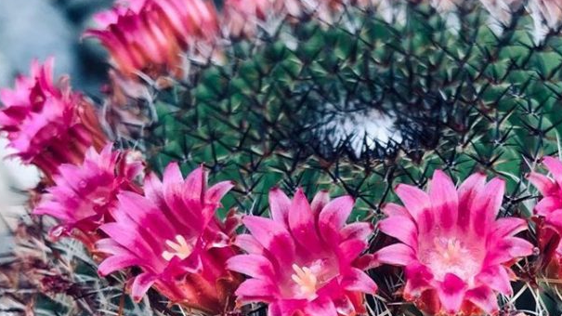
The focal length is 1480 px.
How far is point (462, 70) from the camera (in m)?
0.186
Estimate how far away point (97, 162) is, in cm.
16.7
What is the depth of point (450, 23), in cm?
19.7
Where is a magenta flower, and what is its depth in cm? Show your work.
Location: (452, 244)
Endpoints: (430, 181), (481, 315)
Apparent size = √((481 − 430)² + (315 − 181)²) = 143 px
True size ≈ 1.5 cm
Depth = focal length × true size / apparent size = 1480 × 1.5 / 143 = 15.5 cm
